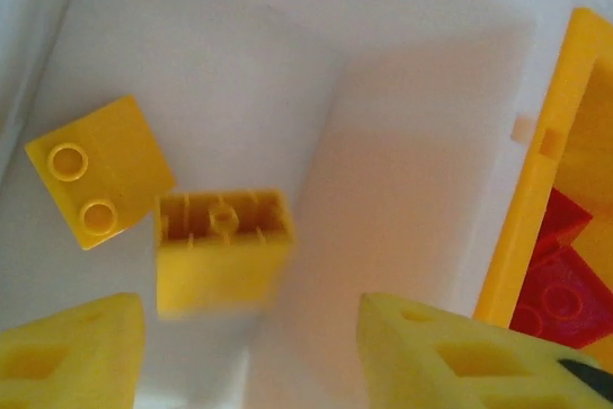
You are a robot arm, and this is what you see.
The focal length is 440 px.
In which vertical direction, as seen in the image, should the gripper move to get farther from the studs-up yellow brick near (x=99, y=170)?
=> down
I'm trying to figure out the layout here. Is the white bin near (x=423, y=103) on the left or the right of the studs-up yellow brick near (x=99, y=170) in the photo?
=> right
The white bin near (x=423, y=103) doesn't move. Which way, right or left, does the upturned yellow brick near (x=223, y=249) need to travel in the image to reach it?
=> right
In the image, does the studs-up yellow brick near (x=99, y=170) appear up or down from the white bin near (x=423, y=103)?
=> down
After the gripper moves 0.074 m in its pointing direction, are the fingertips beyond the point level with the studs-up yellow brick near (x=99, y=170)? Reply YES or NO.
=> YES
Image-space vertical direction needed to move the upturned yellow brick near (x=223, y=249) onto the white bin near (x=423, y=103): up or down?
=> up
